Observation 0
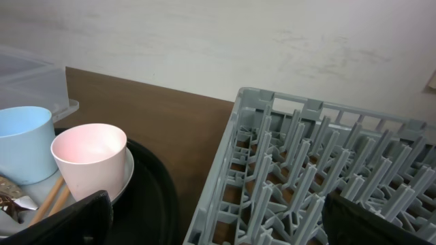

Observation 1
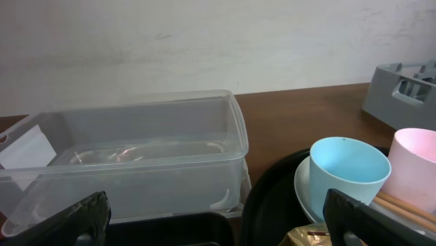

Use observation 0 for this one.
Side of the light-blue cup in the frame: left.
